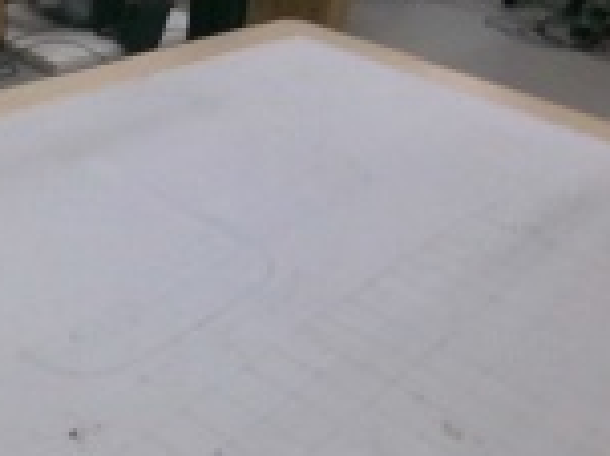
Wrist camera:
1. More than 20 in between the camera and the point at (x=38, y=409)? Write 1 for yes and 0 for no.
0
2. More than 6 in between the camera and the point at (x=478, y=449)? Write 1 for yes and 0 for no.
1
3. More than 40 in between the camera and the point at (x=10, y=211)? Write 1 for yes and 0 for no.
0
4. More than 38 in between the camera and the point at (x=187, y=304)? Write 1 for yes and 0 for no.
0
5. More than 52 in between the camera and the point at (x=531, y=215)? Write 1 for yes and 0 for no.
0
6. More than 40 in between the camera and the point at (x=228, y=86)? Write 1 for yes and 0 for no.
0
